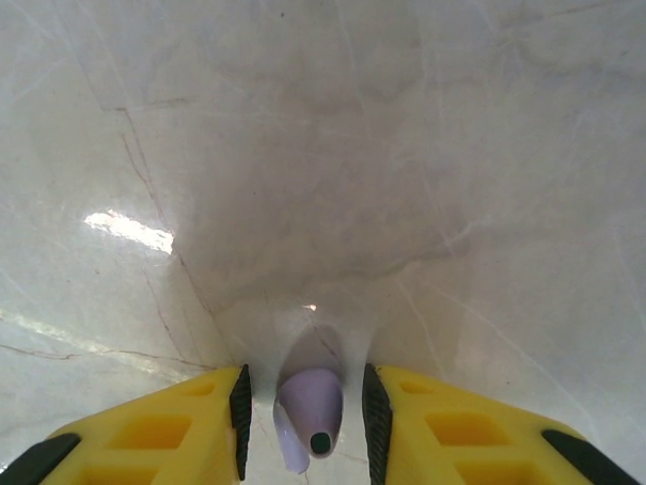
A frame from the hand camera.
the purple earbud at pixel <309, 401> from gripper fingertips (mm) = 7
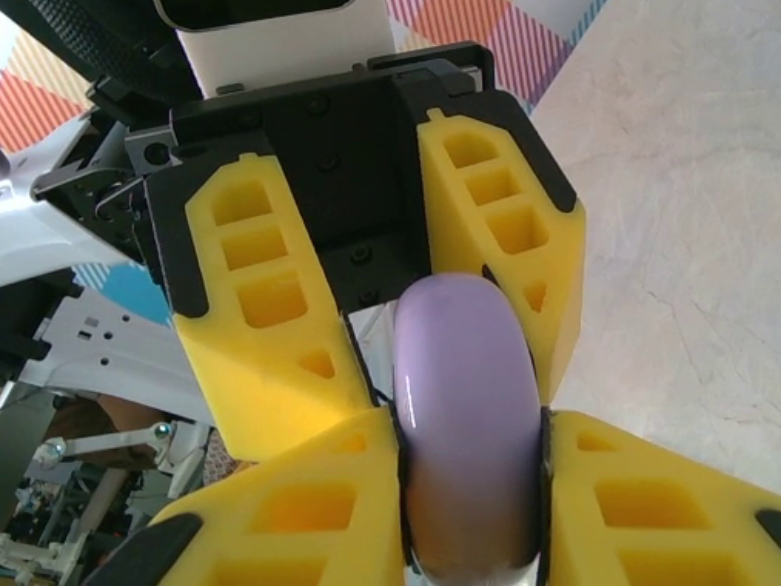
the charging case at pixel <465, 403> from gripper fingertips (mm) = 19
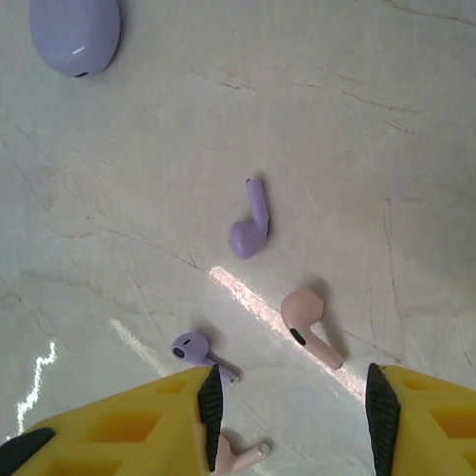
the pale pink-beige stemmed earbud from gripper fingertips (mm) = 52
